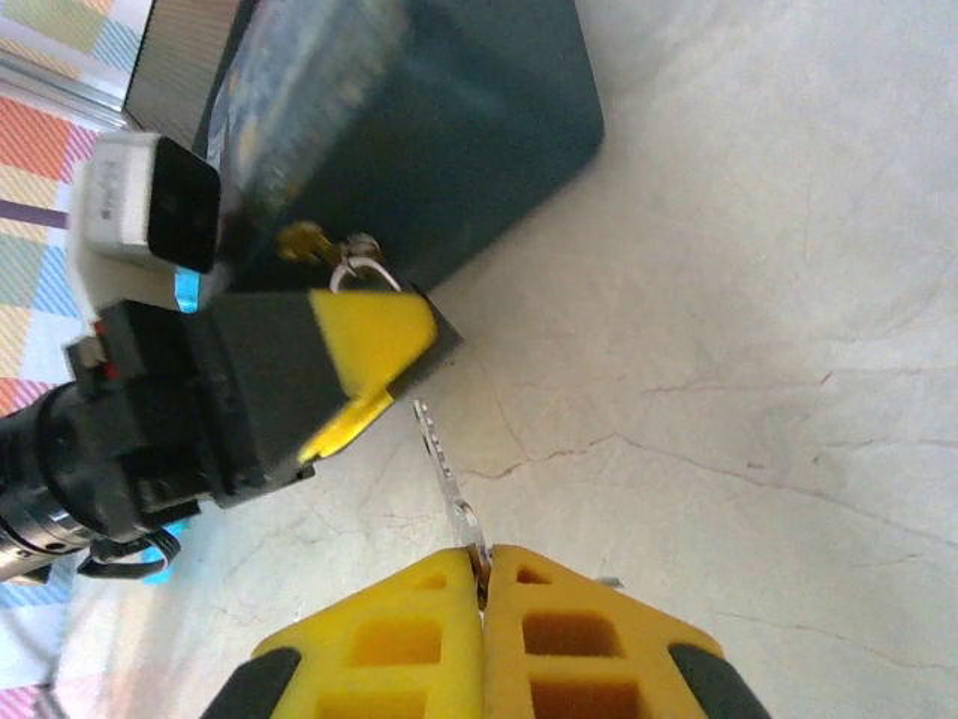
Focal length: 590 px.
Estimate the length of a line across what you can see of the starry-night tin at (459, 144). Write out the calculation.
Physical span: about 13.0 cm
Endpoints: (232, 144), (599, 144)
Span in the image = 599 - 232 = 367 px
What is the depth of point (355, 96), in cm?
15.4
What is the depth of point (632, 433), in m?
0.176
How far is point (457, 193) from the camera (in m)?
0.190
